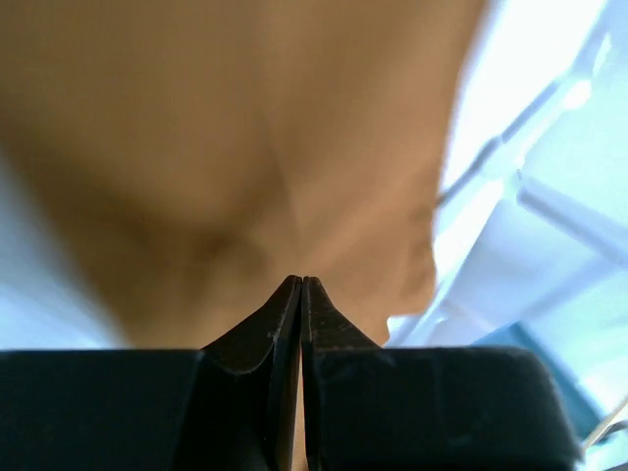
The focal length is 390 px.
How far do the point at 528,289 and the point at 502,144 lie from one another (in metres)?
0.569

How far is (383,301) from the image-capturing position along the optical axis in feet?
0.968

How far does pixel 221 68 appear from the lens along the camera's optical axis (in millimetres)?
105

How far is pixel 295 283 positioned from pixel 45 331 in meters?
0.075

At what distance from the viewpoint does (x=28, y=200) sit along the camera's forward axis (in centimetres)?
8.6

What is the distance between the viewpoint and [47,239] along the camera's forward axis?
95 mm

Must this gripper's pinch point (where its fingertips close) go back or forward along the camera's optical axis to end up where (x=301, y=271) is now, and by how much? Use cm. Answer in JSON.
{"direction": "forward", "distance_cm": 5.0}

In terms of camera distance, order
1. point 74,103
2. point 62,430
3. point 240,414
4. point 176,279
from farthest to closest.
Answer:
point 176,279
point 74,103
point 240,414
point 62,430

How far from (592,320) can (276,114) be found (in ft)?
2.819

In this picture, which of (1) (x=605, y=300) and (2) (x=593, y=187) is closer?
(2) (x=593, y=187)

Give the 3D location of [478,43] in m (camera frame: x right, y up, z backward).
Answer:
(0.092, 0.112, -0.216)

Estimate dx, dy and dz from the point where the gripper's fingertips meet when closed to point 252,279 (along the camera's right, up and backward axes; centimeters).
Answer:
(-2.3, -0.1, -2.5)

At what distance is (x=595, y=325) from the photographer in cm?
75.4

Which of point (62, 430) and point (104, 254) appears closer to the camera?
point (62, 430)

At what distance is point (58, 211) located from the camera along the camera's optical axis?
0.093m

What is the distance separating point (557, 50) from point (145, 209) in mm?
410

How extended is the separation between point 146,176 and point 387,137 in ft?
0.415

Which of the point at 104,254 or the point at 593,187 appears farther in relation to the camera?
the point at 593,187

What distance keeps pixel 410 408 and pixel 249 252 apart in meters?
0.137

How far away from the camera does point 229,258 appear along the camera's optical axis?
6.10 inches

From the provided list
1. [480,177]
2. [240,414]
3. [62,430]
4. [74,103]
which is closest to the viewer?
[62,430]

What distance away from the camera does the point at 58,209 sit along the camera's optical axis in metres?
0.093

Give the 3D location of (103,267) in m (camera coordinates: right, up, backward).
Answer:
(-0.063, -0.008, -0.112)

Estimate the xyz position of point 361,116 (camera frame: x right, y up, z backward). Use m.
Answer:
(0.020, 0.055, -0.169)

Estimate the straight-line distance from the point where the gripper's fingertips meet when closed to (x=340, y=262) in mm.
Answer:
78

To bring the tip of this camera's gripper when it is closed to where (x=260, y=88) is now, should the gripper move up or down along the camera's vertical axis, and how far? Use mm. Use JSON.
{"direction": "up", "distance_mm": 64}

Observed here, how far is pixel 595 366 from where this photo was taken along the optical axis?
0.837 m
